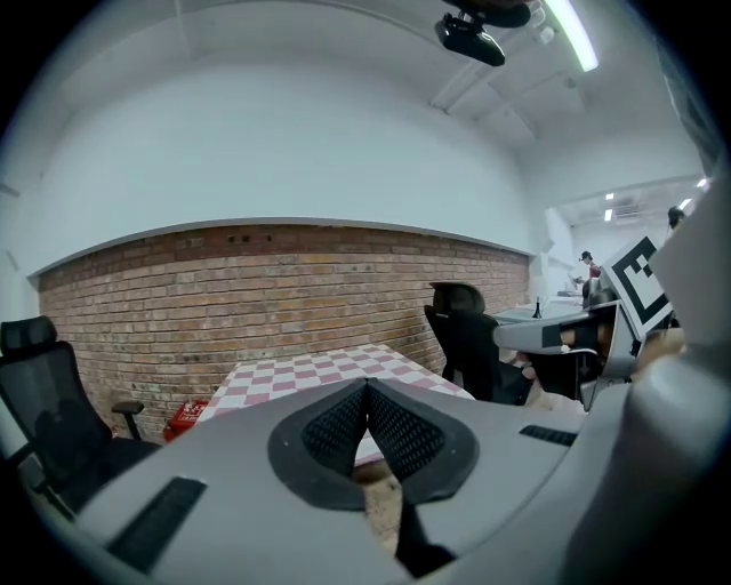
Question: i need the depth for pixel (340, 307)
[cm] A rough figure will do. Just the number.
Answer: 94

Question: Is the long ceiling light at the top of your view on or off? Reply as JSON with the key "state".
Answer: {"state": "on"}

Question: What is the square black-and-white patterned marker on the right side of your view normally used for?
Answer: It is normally used to let a camera track position and orientation.

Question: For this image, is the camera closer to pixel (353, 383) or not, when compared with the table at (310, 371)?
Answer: yes

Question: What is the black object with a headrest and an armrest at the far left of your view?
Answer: An office chair

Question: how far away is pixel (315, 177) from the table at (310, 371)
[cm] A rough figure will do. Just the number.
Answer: 91

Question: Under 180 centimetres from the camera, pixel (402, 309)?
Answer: yes

